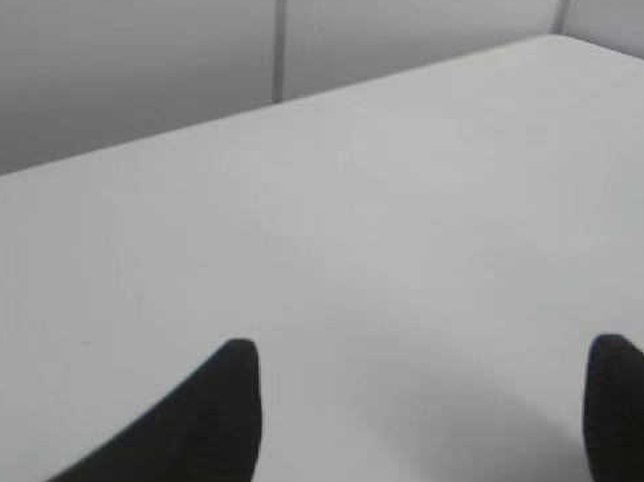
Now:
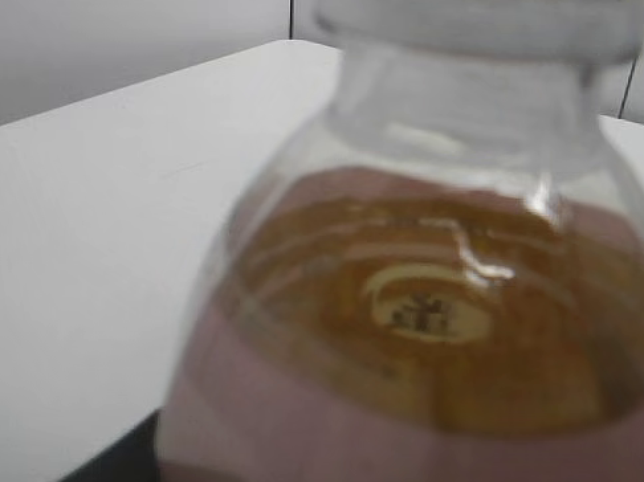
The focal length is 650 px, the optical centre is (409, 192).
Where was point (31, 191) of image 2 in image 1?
[379, 135]
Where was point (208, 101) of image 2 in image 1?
[492, 81]
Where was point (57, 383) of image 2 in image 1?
[430, 266]
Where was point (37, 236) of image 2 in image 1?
[392, 168]
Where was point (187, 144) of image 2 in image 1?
[483, 114]
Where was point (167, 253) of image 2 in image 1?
[485, 194]
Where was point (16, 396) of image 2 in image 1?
[406, 269]
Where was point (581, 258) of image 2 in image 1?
out of view
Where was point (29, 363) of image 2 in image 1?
[409, 250]
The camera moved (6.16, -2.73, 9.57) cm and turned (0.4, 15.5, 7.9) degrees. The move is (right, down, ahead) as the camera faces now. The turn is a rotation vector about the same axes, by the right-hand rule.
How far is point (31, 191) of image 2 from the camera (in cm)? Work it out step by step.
In image 1: (379, 135)
Lens distortion: small
Corrected for the turn = (379, 135) rotated by (-0.4, -15.5, -7.9) degrees = (189, 154)
Disparity in x = 189 - 31 = 158 px
Pixels from centre = 189 - 409 = -220 px
Depth = (focal length * move right - pixels from centre * move ahead) / disparity = (650 * 6.16 - (-220) * 9.57) / 158 = (4004 - (-2105.4)) / 158 = 6109.4 / 158 = 38.7 cm
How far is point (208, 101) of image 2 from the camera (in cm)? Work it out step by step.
In image 1: (492, 81)
Lens distortion: small
Corrected for the turn = (492, 81) rotated by (-0.4, -15.5, -7.9) degrees = (300, 87)
Disparity in x = 300 - 208 = 92 px
Pixels from centre = 300 - 409 = -109 px
Depth = (focal length * move right - pixels from centre * move ahead) / disparity = (650 * 6.16 - (-109) * 9.57) / 92 = (4004 - (-1043.13)) / 92 = 5047.13 / 92 = 54.9 cm
